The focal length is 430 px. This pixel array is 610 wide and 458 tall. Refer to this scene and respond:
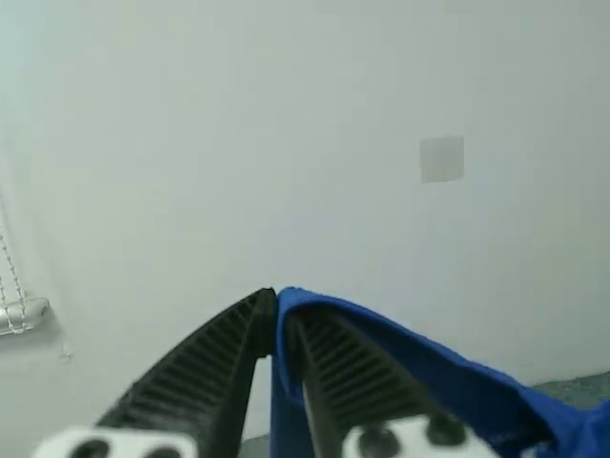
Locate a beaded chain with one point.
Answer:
(9, 261)

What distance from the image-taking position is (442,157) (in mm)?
562

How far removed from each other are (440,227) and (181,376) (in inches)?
20.88

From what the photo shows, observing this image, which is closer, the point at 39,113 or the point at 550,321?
the point at 39,113

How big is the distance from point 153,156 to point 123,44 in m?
0.132

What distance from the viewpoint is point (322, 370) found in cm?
10.0

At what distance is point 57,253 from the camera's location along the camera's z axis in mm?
544

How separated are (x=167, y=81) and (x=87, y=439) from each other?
1.670 feet

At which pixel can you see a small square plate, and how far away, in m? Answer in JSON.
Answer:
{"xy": [443, 158], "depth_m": 0.562}

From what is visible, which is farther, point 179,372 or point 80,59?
point 80,59

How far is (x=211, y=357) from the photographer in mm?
101

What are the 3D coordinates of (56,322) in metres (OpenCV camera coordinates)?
(-0.321, 0.119, 0.562)

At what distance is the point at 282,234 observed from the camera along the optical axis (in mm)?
563

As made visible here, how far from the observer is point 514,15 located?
21.17 inches

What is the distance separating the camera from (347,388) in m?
0.092

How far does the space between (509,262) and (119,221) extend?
0.521 m

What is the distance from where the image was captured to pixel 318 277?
0.579m

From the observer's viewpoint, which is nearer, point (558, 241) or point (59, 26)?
point (59, 26)

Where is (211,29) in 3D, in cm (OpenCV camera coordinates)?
(-10.9, -23.8, 51.1)
